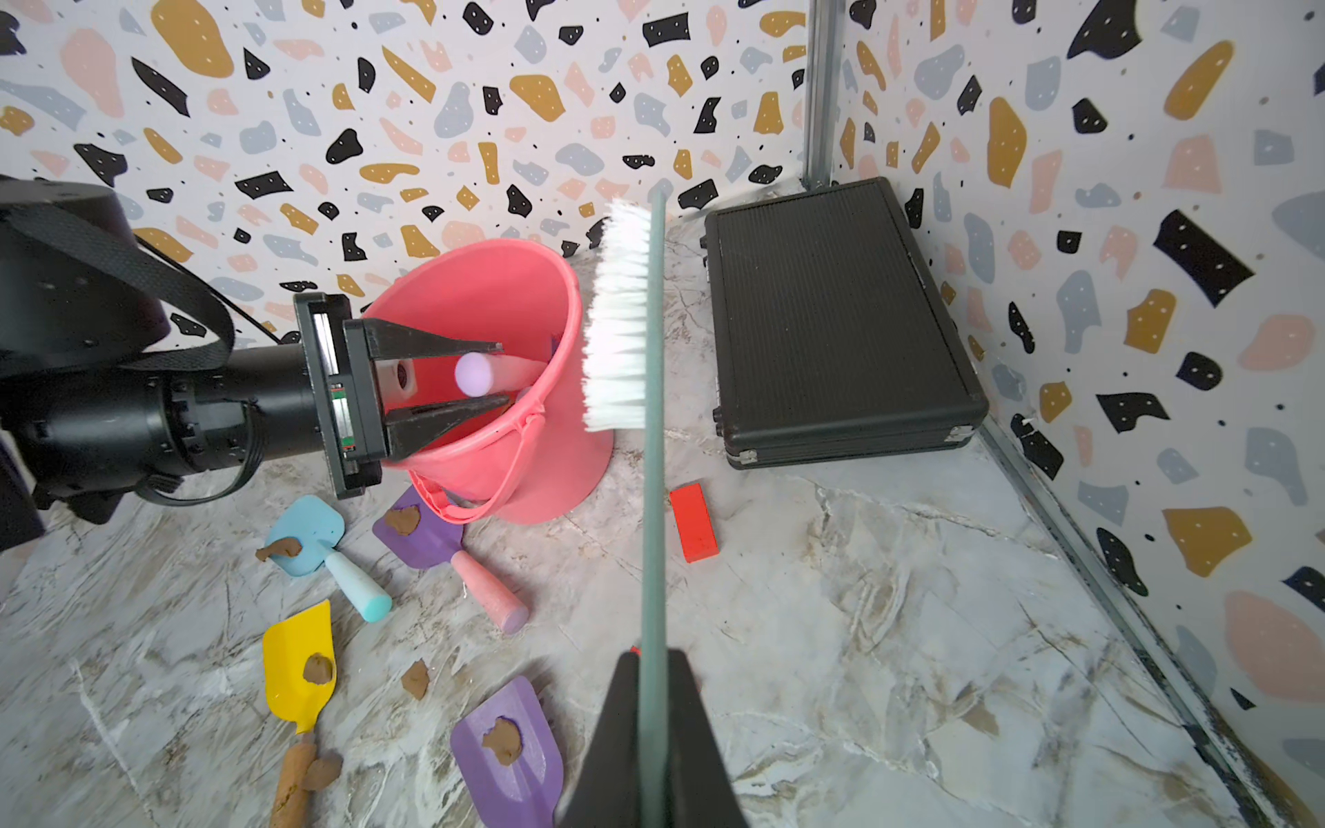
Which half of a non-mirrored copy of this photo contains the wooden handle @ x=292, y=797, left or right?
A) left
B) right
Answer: A
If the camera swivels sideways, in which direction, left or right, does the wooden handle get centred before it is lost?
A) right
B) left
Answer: B
